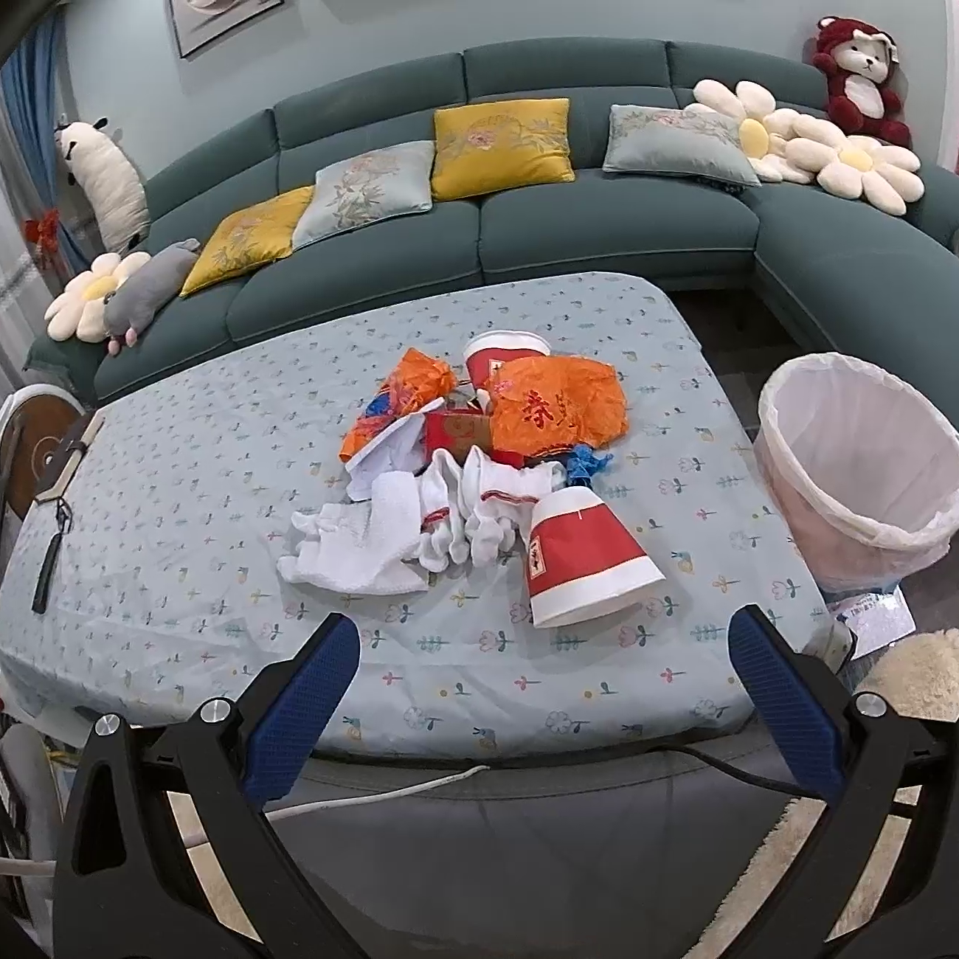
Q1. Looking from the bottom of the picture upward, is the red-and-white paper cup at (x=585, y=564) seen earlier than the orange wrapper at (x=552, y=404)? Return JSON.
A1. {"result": "yes"}

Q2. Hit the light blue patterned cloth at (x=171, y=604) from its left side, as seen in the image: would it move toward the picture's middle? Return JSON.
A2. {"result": "yes"}

